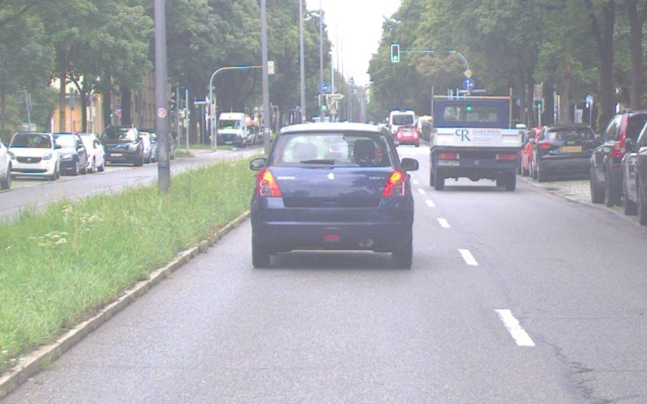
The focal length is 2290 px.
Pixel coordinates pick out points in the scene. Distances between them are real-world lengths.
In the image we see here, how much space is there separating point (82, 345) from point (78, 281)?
59.0 inches

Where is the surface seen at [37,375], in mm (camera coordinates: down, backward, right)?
(985, -13147, -1635)

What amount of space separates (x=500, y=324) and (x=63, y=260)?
360cm

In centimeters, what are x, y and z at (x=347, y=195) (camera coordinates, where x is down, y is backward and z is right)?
(-6, -2258, 23)

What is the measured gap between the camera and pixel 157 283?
2007 cm

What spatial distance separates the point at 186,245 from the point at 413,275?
2436mm

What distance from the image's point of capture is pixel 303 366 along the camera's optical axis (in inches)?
564

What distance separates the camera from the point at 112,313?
55.8 feet

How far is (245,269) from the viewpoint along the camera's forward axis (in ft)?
77.5

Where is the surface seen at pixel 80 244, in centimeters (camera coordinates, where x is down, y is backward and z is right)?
(33, -1795, -190)

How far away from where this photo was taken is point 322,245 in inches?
889

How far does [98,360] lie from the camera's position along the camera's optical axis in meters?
14.5

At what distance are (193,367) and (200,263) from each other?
972 cm

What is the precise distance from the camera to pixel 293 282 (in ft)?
72.2

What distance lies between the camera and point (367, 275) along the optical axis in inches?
894

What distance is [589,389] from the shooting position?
43.2 ft
